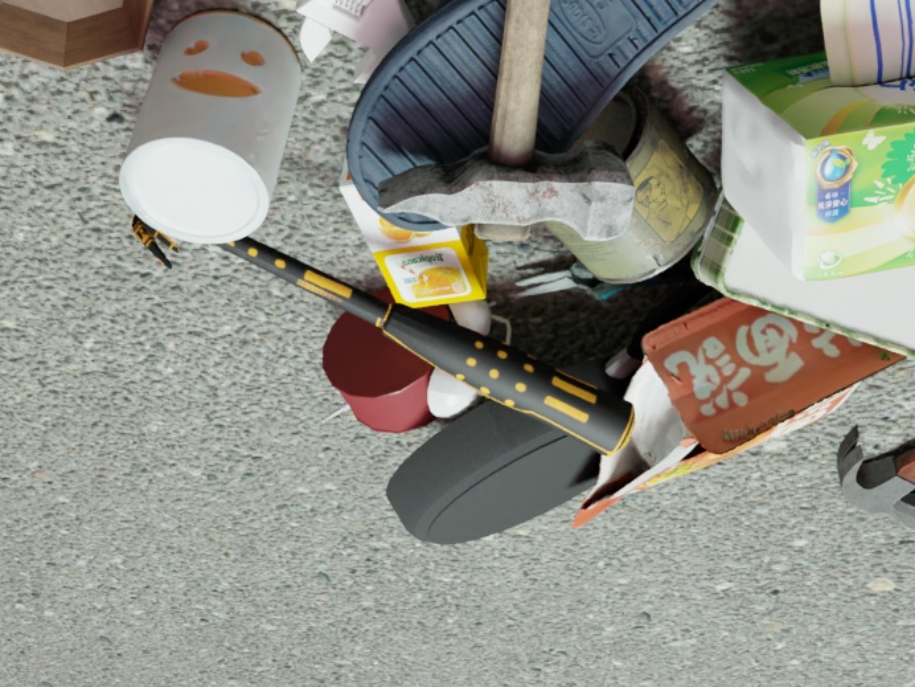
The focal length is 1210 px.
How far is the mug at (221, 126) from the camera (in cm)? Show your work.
Edge pixels: (251, 14), (177, 241)
True span: about 13.1 cm
Span in pixels = sqrt((251 - 177)^2 + (241 - 14)^2) = 239 px
Depth = focal length * true span / span in pixels = 1210 * 13.1 / 239 = 66.3 cm
